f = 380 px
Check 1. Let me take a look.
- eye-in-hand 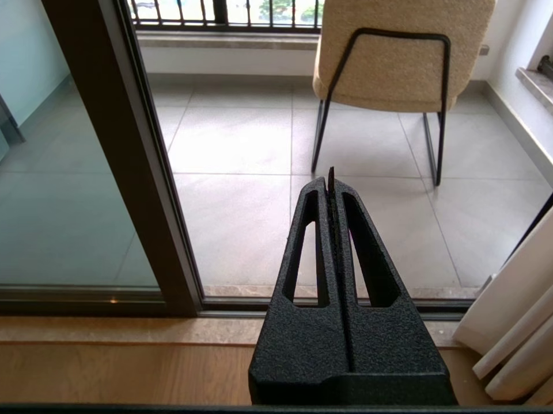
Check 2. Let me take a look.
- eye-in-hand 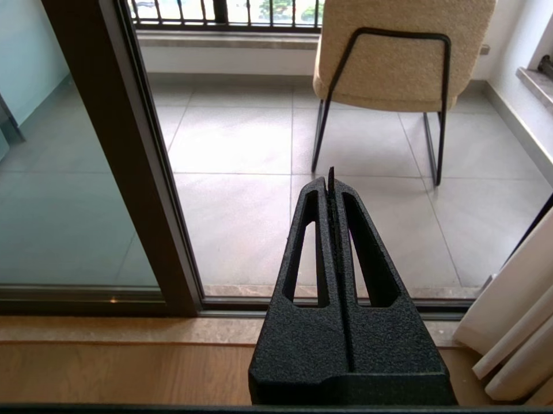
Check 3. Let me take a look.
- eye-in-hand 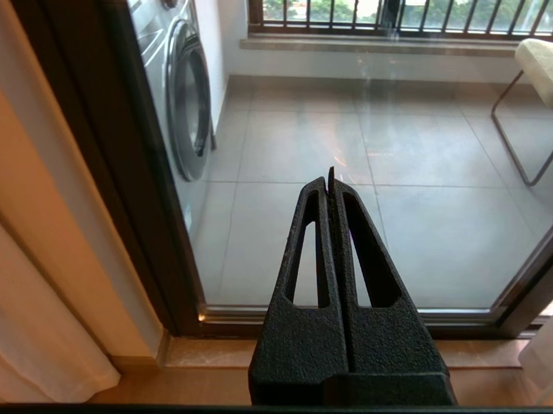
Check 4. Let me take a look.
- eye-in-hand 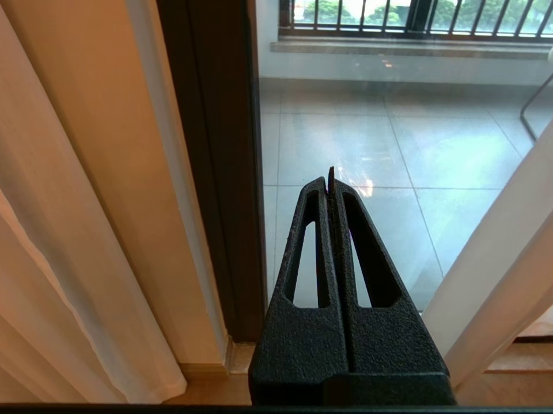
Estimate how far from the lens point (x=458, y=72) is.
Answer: approx. 2.0 ft
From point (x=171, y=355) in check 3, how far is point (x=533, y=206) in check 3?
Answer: approx. 3.2 ft
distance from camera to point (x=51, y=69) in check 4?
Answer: approx. 1.4 ft
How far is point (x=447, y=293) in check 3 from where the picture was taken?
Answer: approx. 3.2 ft
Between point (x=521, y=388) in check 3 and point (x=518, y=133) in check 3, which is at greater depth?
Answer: point (x=521, y=388) in check 3
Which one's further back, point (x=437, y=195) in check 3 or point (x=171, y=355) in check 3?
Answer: point (x=171, y=355) in check 3
